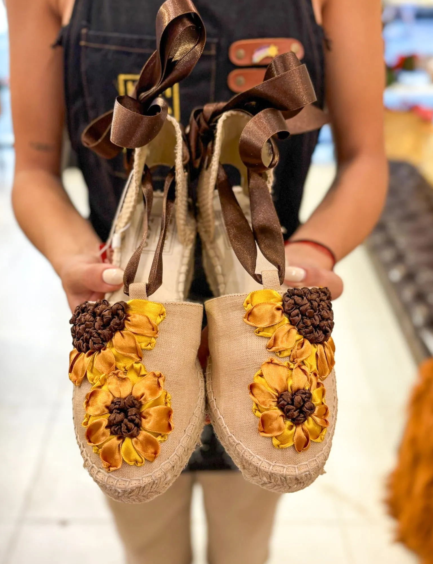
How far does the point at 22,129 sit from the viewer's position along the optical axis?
53 cm

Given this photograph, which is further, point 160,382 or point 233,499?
point 233,499

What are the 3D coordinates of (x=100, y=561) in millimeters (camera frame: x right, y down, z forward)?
(-232, 559, 994)

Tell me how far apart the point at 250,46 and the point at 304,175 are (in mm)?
143

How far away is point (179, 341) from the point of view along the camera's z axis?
0.38 meters

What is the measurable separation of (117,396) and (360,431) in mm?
1041

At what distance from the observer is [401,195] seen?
1.94 m

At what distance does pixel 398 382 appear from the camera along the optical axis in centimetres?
141

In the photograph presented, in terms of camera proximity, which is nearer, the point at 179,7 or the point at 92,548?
the point at 179,7

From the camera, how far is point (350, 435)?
1.25 m

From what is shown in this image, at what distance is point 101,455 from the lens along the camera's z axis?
1.15 feet

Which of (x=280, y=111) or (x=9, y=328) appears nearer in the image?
(x=280, y=111)

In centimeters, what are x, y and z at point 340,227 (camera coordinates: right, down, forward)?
(13, -6, 52)

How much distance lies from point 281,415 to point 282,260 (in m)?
0.12

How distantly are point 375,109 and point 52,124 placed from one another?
34 centimetres

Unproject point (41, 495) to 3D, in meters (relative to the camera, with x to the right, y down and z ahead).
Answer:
(-0.38, 0.47, 1.09)

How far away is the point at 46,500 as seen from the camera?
1.08 metres

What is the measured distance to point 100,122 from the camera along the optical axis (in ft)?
1.39

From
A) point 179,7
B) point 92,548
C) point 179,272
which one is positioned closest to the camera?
point 179,7

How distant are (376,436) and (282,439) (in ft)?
3.26

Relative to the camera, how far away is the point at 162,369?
370 mm

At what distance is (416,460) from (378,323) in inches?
25.1

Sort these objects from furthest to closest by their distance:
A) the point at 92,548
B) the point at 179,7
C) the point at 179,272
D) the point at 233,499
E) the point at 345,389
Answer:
1. the point at 345,389
2. the point at 92,548
3. the point at 233,499
4. the point at 179,272
5. the point at 179,7
